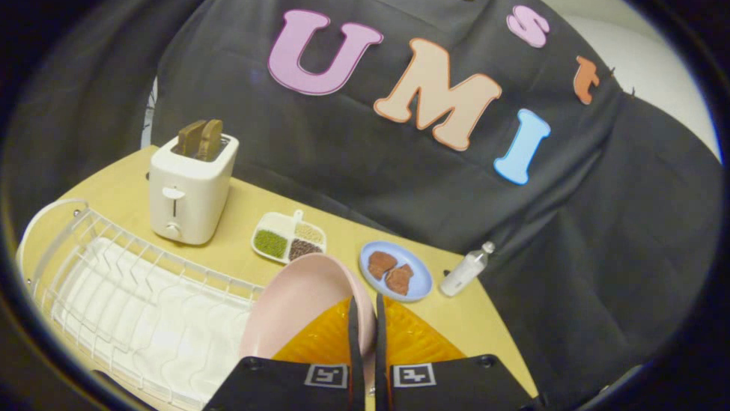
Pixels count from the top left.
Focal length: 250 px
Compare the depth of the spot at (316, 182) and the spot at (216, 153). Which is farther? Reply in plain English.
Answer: It would be the spot at (316, 182).
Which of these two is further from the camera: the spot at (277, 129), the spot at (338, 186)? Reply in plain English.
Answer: The spot at (338, 186), it's more distant.
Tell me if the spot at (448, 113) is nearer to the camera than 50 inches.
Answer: Yes.
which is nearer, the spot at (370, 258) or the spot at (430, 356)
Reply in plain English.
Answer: The spot at (430, 356) sits closer.
